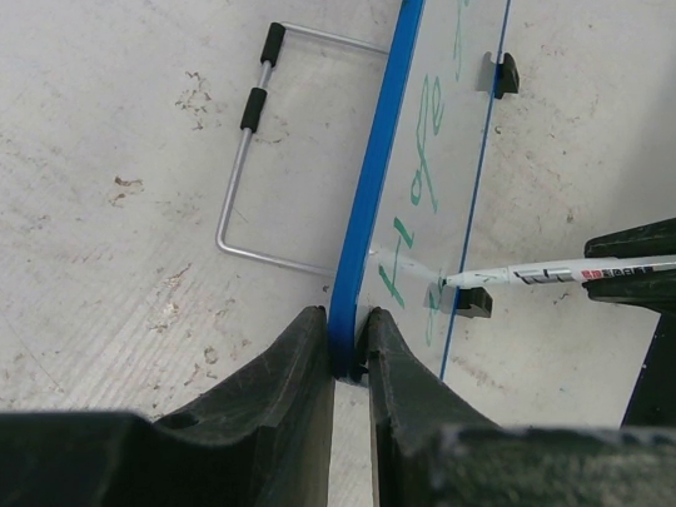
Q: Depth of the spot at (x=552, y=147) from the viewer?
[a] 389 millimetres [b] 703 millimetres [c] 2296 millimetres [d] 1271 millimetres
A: [a] 389 millimetres
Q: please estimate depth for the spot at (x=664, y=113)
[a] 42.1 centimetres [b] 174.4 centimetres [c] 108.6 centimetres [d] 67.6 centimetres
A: [a] 42.1 centimetres
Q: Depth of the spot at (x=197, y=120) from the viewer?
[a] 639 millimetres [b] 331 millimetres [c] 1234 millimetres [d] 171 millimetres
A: [b] 331 millimetres
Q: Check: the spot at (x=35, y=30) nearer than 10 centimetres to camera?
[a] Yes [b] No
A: [b] No
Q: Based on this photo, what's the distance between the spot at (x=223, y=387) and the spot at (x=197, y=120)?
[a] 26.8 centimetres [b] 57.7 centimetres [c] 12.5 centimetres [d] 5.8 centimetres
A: [a] 26.8 centimetres
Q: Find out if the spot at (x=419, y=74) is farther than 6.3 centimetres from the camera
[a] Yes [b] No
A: [a] Yes
